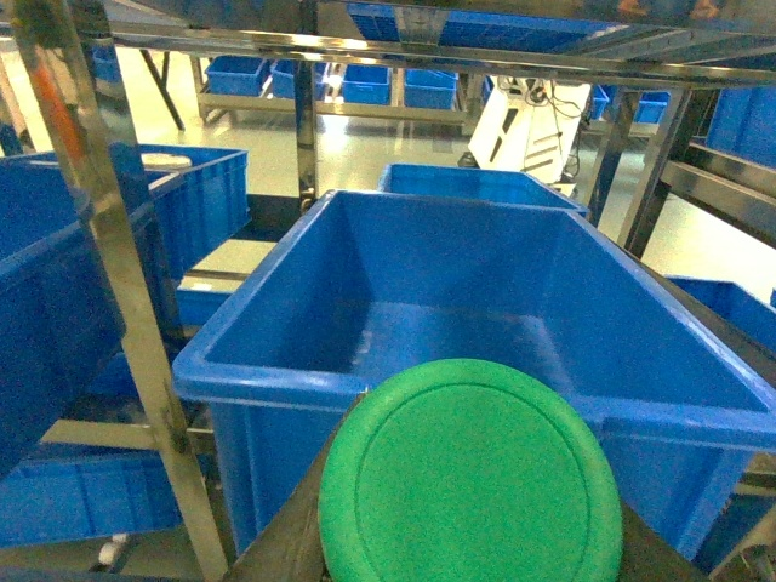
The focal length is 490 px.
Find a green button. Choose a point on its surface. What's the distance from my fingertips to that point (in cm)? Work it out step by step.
Where the fingertips would meet: pixel (440, 410), depth ~ 10.1 cm
Green button: pixel (472, 479), depth ~ 6.6 cm
Ahead = object depth - fingertip depth = 6.6 - 10.1 = -3.5 cm
Right of the fingertips ~ 0.1 cm
Down from the fingertips ~ 0.2 cm
Distance = sqrt(ahead**2 + right**2 + down**2) = sqrt((-3.5)**2 + 0.1**2 + 0.2**2) = 3.5 cm
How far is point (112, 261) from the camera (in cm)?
36.3
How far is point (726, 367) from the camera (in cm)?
30.7
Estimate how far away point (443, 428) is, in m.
0.068
